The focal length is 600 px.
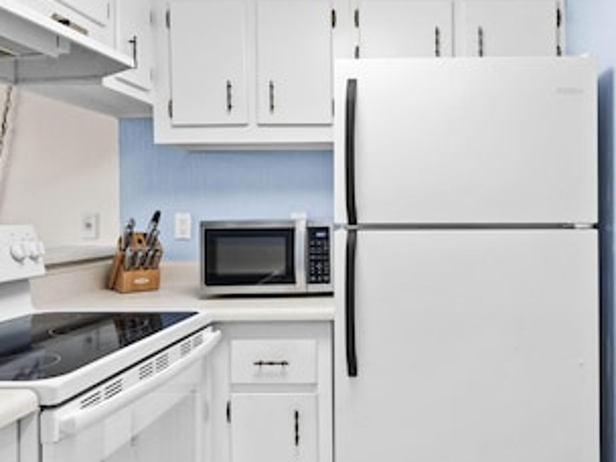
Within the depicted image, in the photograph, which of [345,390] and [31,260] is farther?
[31,260]

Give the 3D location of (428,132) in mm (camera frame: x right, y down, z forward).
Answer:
(358, -288, 1726)

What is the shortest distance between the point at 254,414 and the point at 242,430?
2.7 inches

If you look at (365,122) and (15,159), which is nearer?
(365,122)

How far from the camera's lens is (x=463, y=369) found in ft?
5.62

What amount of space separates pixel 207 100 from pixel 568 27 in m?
1.45

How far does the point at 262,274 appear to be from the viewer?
2.42m

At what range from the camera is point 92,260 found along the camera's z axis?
8.92 ft

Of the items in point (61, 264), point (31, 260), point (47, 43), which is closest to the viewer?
point (47, 43)

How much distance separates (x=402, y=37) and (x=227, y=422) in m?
1.55

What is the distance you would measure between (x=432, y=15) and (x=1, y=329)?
1785 mm

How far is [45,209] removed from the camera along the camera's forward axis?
2.51 metres

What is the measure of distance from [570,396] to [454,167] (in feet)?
2.46

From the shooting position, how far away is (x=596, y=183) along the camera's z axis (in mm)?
1618

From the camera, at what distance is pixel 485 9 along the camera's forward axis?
2.27 m

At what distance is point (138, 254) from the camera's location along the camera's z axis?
2709 millimetres

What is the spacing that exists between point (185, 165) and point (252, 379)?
113 cm

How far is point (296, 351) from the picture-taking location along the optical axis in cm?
210

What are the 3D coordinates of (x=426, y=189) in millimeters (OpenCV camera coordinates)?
(353, -122, 1732)

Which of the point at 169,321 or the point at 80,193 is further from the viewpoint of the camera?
the point at 80,193

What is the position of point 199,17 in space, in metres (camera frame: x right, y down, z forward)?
(-0.40, -0.85, 2.53)

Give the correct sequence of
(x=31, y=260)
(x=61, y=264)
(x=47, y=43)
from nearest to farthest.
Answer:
(x=47, y=43), (x=31, y=260), (x=61, y=264)

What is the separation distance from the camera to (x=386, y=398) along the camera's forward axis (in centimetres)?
178
